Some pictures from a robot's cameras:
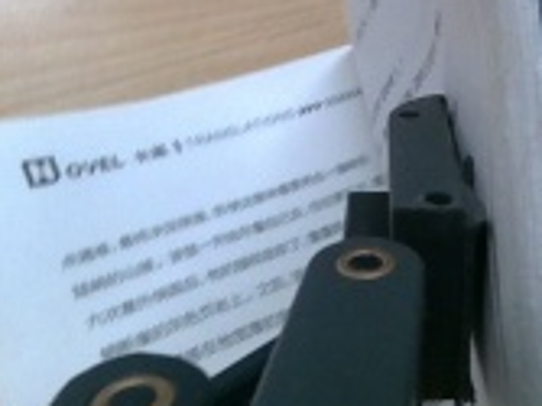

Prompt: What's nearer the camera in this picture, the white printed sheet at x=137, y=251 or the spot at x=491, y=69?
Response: the spot at x=491, y=69

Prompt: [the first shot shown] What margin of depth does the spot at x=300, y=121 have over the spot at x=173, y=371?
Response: 10.9cm

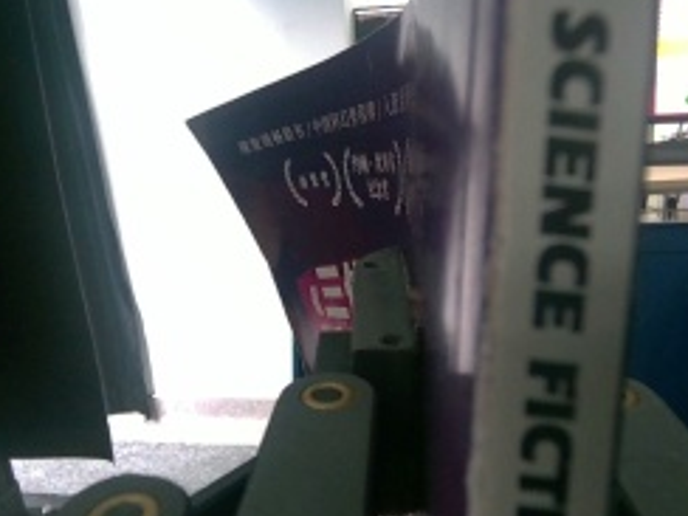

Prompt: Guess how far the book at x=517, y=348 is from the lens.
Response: 4.5cm

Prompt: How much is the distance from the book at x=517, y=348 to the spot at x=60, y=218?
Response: 147.7cm

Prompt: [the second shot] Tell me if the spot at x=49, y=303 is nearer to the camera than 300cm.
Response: yes

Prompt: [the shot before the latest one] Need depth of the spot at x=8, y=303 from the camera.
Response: 14.6cm

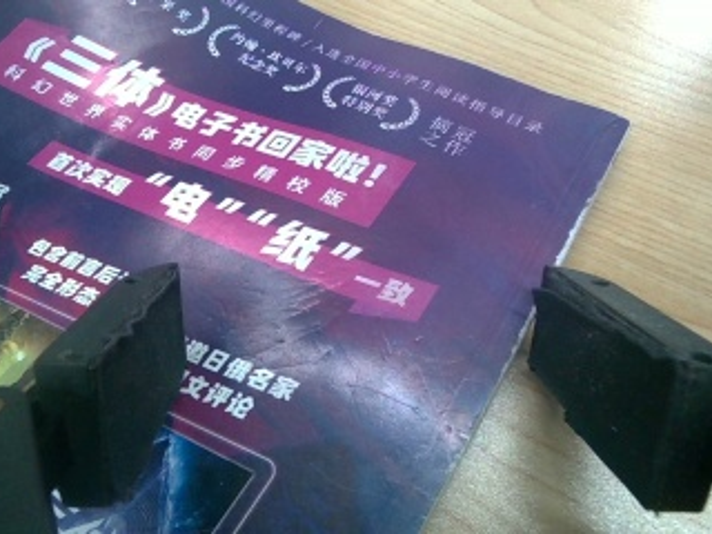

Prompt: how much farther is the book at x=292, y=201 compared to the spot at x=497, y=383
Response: 2.4cm

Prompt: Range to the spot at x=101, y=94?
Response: 13.6cm

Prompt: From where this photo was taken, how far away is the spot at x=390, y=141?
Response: 12.8cm

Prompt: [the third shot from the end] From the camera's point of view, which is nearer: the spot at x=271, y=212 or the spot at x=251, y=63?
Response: the spot at x=271, y=212

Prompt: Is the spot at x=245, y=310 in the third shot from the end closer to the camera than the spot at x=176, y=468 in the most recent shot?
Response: no

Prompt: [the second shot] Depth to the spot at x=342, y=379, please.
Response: 7.9cm

